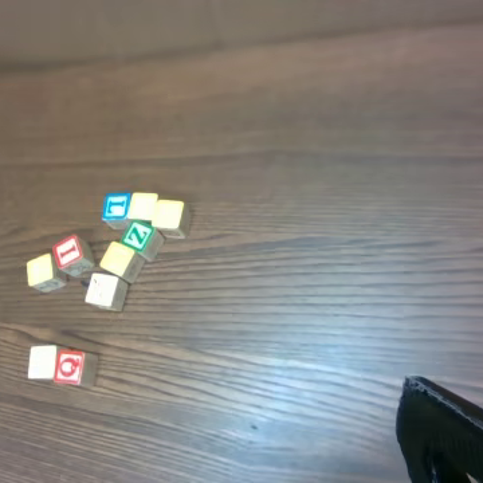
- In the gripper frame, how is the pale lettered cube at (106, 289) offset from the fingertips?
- Left 8.1 cm, down 15.6 cm, forward 30.6 cm.
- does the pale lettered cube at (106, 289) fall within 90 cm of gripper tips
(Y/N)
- Y.
